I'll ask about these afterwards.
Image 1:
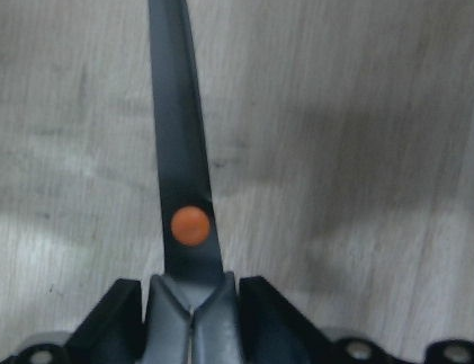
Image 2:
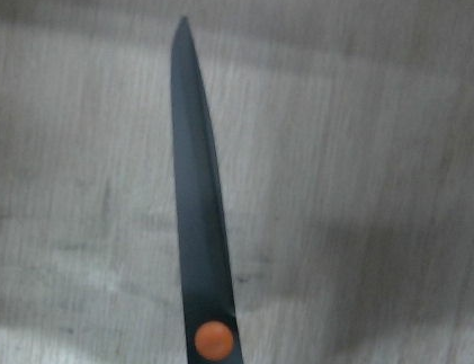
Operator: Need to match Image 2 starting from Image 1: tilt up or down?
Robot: up
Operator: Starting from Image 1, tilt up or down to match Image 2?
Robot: up
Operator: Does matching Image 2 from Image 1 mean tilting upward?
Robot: yes
